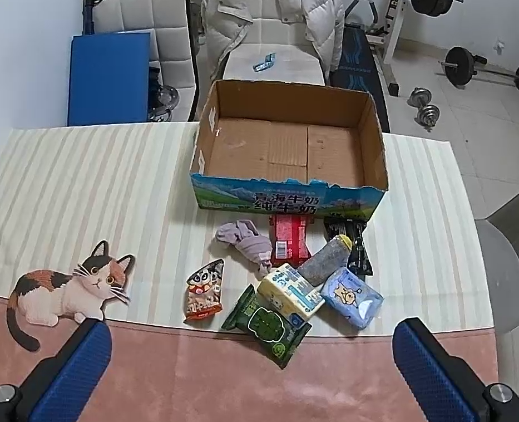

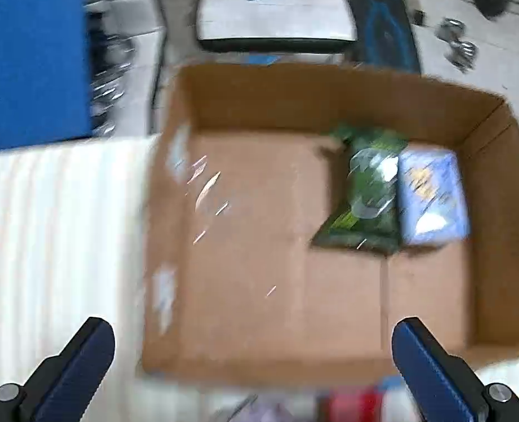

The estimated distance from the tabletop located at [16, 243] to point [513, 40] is 2360 millimetres.
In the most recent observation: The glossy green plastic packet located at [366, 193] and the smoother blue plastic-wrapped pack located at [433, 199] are 77 millimetres apart.
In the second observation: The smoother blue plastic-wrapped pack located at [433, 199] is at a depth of 317 millimetres.
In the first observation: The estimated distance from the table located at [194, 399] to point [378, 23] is 2267 millimetres.
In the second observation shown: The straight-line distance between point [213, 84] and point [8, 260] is 316 millimetres.
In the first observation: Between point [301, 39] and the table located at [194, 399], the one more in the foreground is the table located at [194, 399].
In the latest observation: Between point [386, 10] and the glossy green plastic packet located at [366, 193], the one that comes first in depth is the glossy green plastic packet located at [366, 193].
